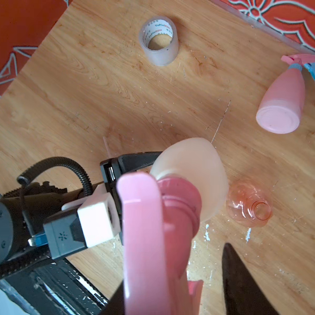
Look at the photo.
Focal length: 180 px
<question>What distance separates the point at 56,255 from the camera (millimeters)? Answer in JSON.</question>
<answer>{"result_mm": 174}</answer>
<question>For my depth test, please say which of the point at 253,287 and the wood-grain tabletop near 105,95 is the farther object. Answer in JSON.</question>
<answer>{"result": "wood-grain tabletop near 105,95"}</answer>
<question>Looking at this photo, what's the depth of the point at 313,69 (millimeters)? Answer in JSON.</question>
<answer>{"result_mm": 341}</answer>
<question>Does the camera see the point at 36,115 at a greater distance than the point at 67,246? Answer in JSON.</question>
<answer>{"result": true}</answer>
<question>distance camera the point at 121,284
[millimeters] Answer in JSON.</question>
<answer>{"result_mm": 72}</answer>
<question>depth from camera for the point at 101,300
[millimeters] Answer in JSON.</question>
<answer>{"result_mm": 435}</answer>
